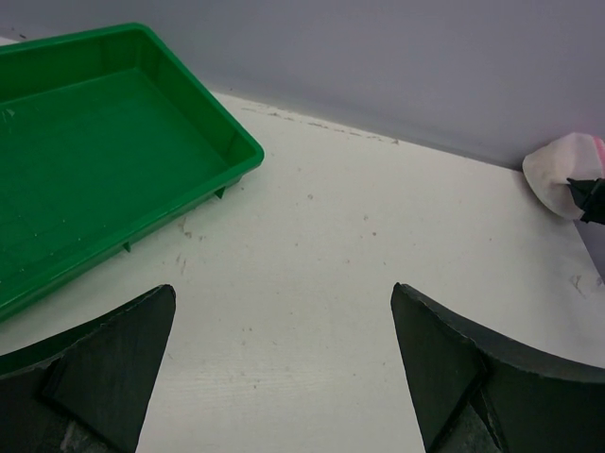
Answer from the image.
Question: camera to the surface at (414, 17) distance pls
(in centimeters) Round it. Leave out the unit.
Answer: 51

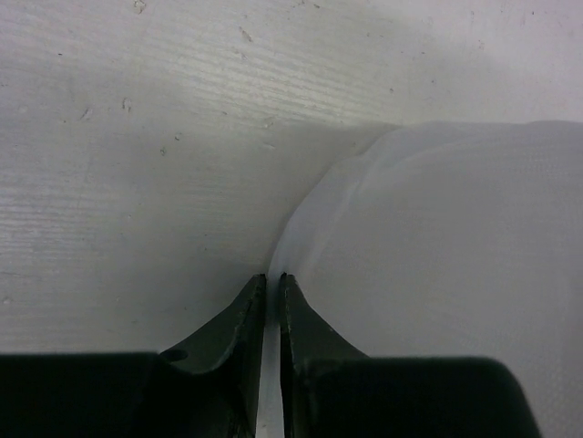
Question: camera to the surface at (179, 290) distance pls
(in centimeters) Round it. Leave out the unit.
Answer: 14

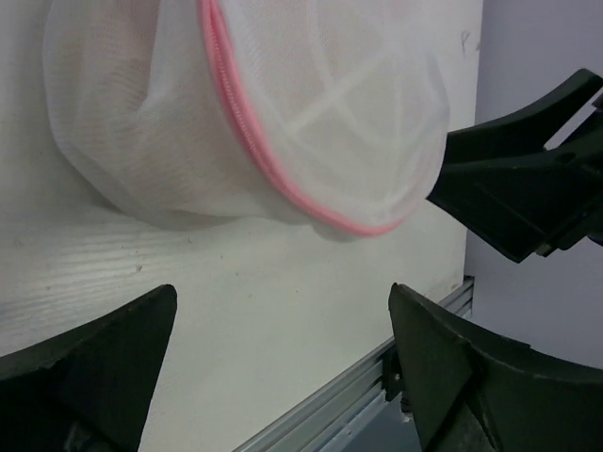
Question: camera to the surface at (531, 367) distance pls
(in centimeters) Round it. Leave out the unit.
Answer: 7

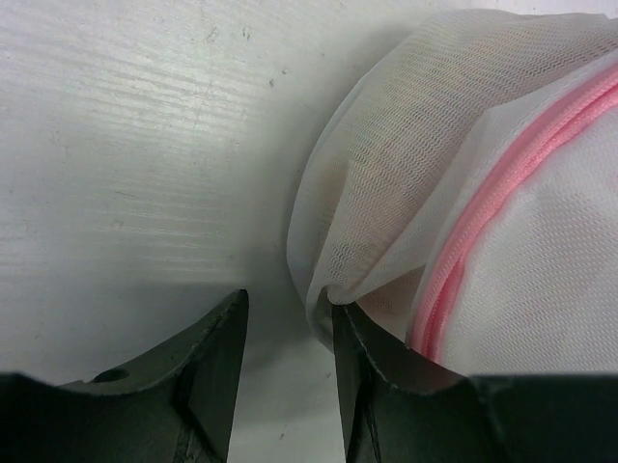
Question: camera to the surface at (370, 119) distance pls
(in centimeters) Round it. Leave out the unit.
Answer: 13

